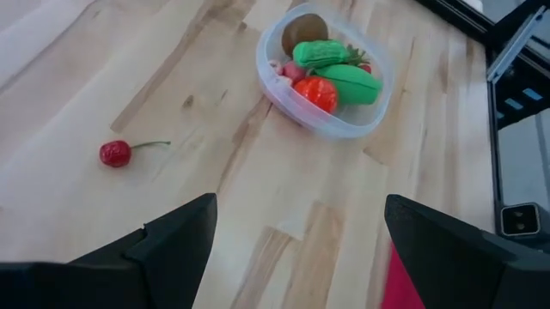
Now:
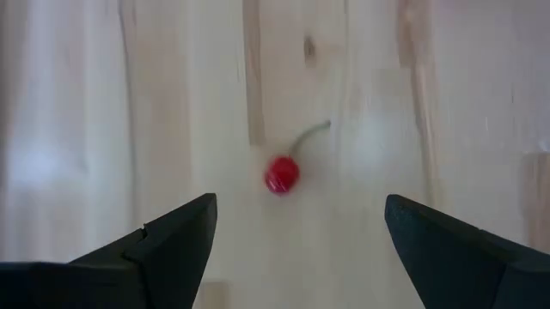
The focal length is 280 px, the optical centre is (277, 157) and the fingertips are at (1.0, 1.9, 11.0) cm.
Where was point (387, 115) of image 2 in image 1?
[208, 161]
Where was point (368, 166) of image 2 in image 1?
[178, 182]
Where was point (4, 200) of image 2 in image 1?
out of view
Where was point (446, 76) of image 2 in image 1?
[252, 161]
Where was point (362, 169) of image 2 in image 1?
[173, 182]
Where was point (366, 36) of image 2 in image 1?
[223, 116]
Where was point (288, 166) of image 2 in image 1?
[124, 149]
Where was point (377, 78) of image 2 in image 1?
[215, 139]
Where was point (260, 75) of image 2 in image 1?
[148, 97]
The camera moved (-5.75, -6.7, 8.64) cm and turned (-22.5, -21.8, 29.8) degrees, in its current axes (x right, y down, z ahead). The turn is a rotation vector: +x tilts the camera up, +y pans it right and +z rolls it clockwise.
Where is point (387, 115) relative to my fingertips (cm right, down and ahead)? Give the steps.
Match in image 1: (208, 161)
Lens distortion: small
With the camera's turn undone = (208, 161) rotated by (22.5, 21.8, -29.8) degrees = (294, 59)
Shift in x = 294 - 387 = -93 px
Pixels from centre = 294 - 277 = 17 px
Depth = (focal length * move right - pixels from centre * move ahead) / shift = (280 * (-5.75) - 17 * 8.64) / (-93) = (-1610 - 146.88) / (-93) = -1756.88 / (-93) = 18.9 cm
Right of the camera = (x - centre x) * depth / focal length = (387 - 277) * 18.9 / 280 = 7.4 cm
Down from the camera = (y - centre y) * depth / focal length = (115 - 157) * 18.9 / 280 = -2.8 cm
From the fingertips = (right, down, depth) - fingertips = (7.4, -2.8, 18.9) - (1.0, 1.9, 11.0) = (6.4, -4.7, 7.9) cm
Would closing now pinch that exact spot? no
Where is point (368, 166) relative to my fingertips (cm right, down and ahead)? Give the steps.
Match in image 1: (178, 182)
Lens distortion: small
With the camera's turn undone = (178, 182) rotated by (22.5, 21.8, -29.8) degrees = (280, 93)
Shift in x = 280 - 368 = -88 px
Pixels from centre = 280 - 277 = 3 px
Depth = (focal length * move right - pixels from centre * move ahead) / shift = (280 * (-5.75) - 3 * 8.64) / (-88) = (-1610 - 25.92) / (-88) = -1635.92 / (-88) = 18.6 cm
Right of the camera = (x - centre x) * depth / focal length = (368 - 277) * 18.6 / 280 = 6.0 cm
Down from the camera = (y - centre y) * depth / focal length = (166 - 157) * 18.6 / 280 = 0.6 cm
From the fingertips = (right, down, depth) - fingertips = (6.0, 0.6, 18.6) - (1.0, 1.9, 11.0) = (5.0, -1.3, 7.6) cm
Would closing now pinch that exact spot? no
